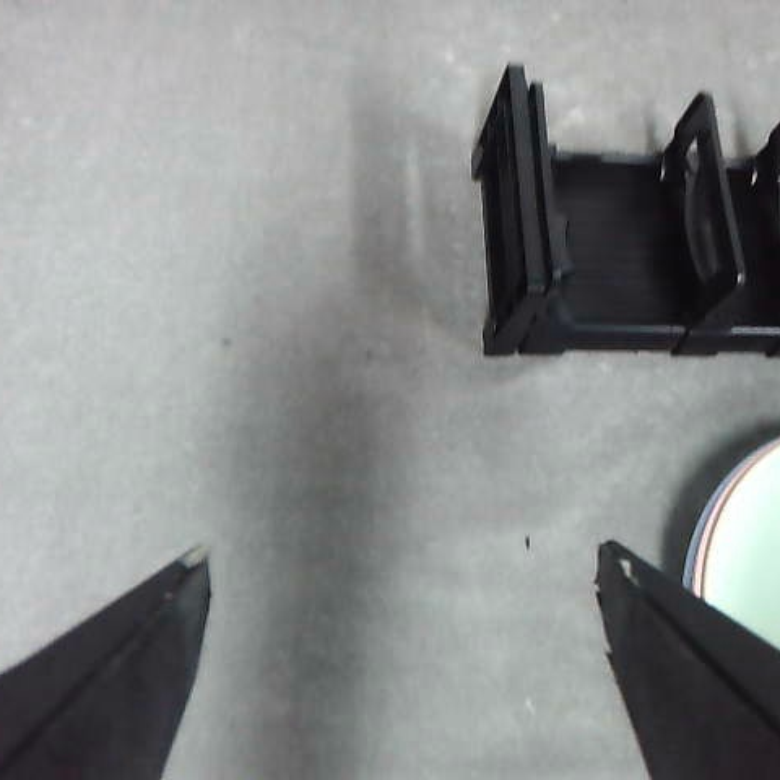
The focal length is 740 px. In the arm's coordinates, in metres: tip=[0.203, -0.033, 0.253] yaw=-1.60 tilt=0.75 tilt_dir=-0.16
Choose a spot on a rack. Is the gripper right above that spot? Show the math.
Rack: at (688, 251)
Where the gripper would land: (349, 648)
Offset right in the picture: about 0.178 m
Offset up in the picture: about 0.203 m
Picture right, in the arm's axes = (cos(yaw), sin(yaw)) = (cos(-1.60), sin(-1.60)) = (-0.029, -1.000)
Picture up, in the arm's axes = (-sin(yaw), cos(yaw)) = (1.000, -0.029)
Move = offset right * picture right + offset up * picture up = 0.178 * (-0.029, -1.000) + 0.203 * (1.000, -0.029) = (0.198, -0.184) m
Goal = tip + move = (0.203, -0.033) + (0.198, -0.184) = (0.401, -0.217) m
Length of the move = sqrt(0.198^2 + (-0.184)^2) = 0.270 m
Lined up (within 0.02 m)? 0.270 >= 0.02, so no
